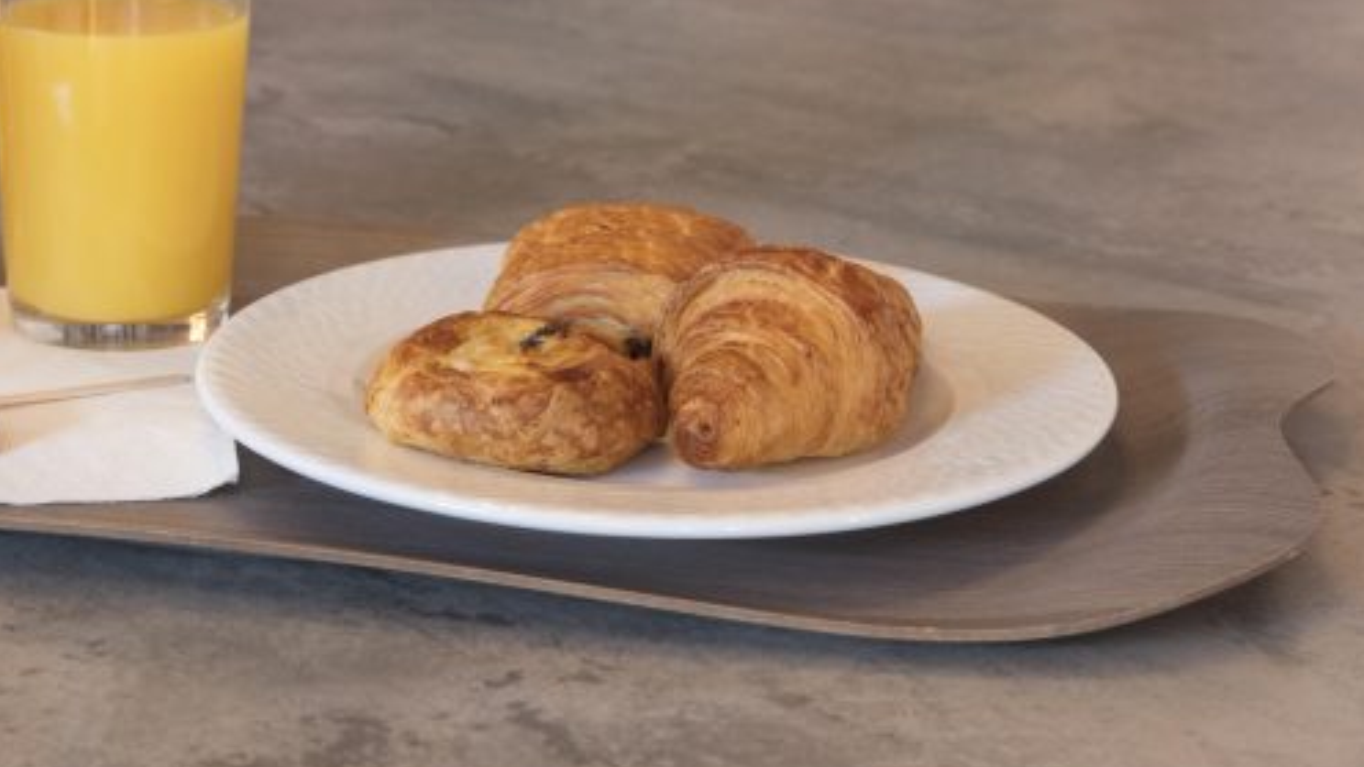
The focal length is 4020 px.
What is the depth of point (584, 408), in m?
0.910
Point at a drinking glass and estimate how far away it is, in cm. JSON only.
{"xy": [116, 103], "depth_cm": 101.9}
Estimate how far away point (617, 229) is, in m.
0.981
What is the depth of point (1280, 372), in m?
0.997
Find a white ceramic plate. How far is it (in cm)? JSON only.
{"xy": [930, 468], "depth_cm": 91.5}
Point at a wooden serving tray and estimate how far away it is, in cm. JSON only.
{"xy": [900, 578], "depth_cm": 89.7}
